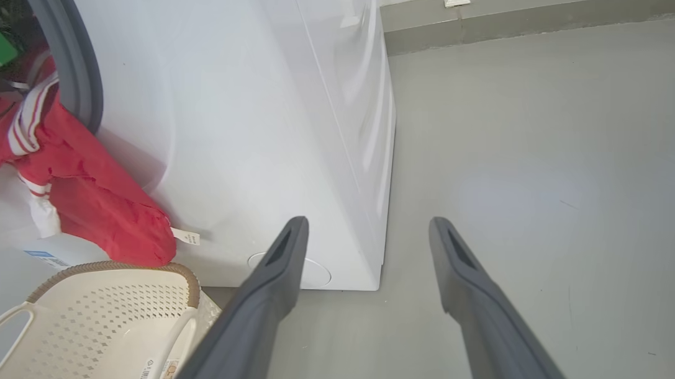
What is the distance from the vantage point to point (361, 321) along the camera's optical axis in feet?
1.212

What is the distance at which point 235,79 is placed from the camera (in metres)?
0.180

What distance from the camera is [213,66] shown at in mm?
177

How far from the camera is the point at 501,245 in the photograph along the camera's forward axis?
411 mm

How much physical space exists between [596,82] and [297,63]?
0.665 m

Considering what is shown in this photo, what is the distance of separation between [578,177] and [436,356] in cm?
35.6

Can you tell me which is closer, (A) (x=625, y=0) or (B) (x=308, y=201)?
(B) (x=308, y=201)

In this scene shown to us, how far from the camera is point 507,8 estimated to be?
2.309ft

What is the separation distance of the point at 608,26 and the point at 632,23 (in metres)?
0.054

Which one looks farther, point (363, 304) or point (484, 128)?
point (484, 128)

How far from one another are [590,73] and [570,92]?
0.257 feet

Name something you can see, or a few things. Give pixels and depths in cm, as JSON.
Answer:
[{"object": "grey seal", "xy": [79, 77], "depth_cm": 22.1}, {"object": "washing machine", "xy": [241, 109], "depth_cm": 19.7}]

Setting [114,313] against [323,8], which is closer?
[323,8]

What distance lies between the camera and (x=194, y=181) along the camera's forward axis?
267 mm

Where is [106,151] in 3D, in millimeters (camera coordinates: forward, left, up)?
(276, 203, 34)

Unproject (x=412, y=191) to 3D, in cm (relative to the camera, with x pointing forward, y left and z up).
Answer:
(51.4, -12.9, -0.5)

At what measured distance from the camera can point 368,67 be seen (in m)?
0.377

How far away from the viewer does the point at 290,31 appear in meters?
0.177
